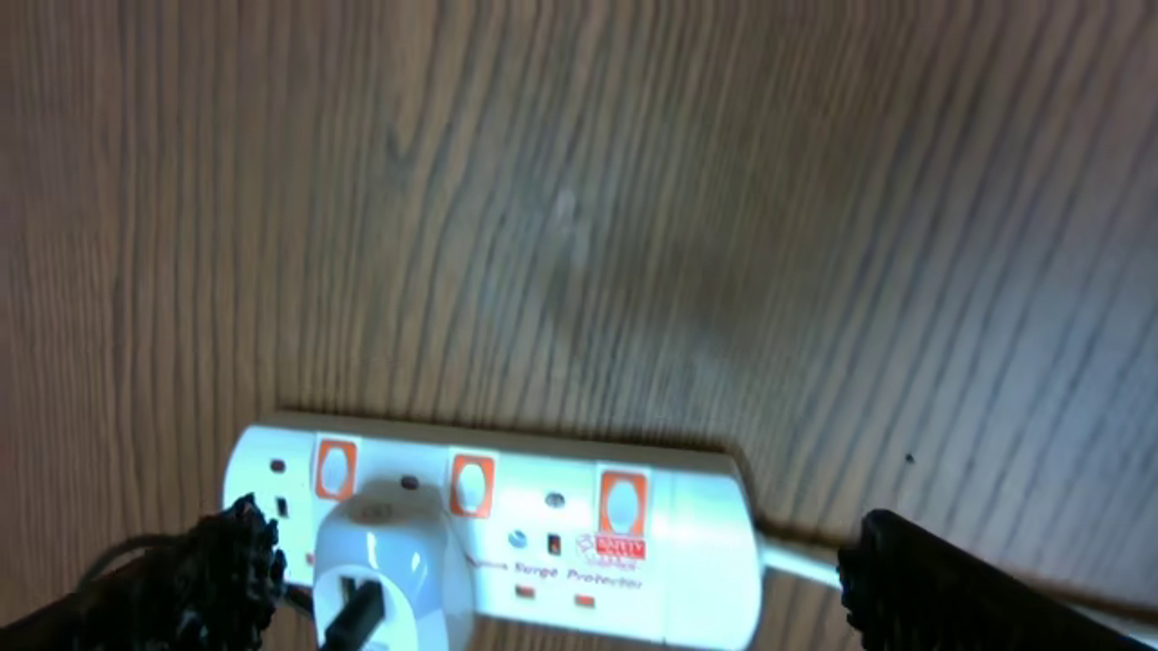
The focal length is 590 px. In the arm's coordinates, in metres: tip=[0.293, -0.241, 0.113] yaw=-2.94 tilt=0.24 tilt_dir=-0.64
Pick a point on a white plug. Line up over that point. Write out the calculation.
White plug: at (371, 563)
Where the gripper would land: (630, 338)
Offset right in the picture ≈ -0.073 m
Offset up in the picture ≈ -0.060 m
Picture right, in the arm's axes = (cos(yaw), sin(yaw)) = (cos(-2.94), sin(-2.94)) = (-0.980, -0.200)
Picture up, in the arm's axes = (-sin(yaw), cos(yaw)) = (0.200, -0.980)
Move = offset right * picture right + offset up * picture up = -0.073 * (-0.980, -0.200) + (-0.060) * (0.200, -0.980) = (0.060, 0.073) m
Goal = tip + move = (0.293, -0.241) + (0.060, 0.073) = (0.353, -0.168) m
Distance to move = sqrt(0.060^2 + 0.073^2) = 0.094 m
Lined up already (within 0.02 m)? 0.094 >= 0.02, so no
